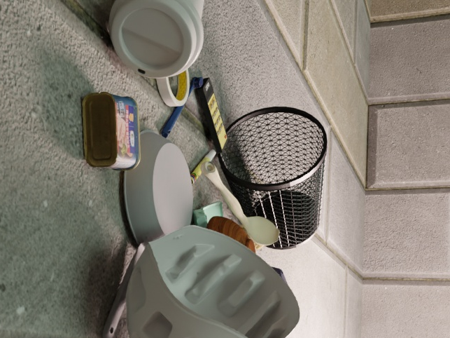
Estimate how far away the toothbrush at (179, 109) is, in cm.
110.9
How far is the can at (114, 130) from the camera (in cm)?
85.0
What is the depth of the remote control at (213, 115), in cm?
122.7
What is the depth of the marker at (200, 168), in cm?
119.2
